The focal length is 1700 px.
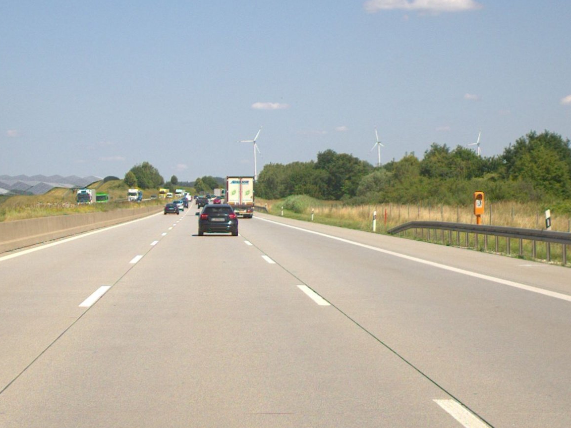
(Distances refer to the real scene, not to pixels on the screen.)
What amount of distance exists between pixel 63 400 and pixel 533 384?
13.1 ft

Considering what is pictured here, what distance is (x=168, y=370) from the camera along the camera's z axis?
14906 mm

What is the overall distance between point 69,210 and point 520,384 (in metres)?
58.7

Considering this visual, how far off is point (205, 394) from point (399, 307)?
36.5 ft

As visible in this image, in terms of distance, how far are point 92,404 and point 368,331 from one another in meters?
7.48

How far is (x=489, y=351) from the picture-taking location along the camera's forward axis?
1713cm

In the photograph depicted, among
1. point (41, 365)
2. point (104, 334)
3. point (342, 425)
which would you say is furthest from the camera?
point (104, 334)

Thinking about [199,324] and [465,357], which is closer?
[465,357]

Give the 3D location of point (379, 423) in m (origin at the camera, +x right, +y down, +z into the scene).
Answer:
(0.63, 1.41, 11.52)

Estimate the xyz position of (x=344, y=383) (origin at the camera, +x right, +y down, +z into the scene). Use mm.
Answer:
(490, 1390, 14059)

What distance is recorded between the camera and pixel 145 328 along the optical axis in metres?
19.8

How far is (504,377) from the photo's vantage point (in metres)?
14.7

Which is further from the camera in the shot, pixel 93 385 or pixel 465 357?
pixel 465 357

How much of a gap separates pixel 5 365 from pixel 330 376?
297 centimetres

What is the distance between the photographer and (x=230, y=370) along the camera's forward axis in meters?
15.0

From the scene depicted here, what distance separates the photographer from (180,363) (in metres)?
15.6

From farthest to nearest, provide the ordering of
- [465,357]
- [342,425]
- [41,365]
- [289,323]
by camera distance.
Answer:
[289,323] > [465,357] > [41,365] > [342,425]

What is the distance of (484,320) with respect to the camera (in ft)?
70.5

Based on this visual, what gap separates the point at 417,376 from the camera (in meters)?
14.6

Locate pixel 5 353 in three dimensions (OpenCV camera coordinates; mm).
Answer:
(-2734, 1350, 16478)

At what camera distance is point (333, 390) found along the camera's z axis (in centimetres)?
1353

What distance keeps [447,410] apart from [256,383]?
2190 mm

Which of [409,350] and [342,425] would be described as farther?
[409,350]
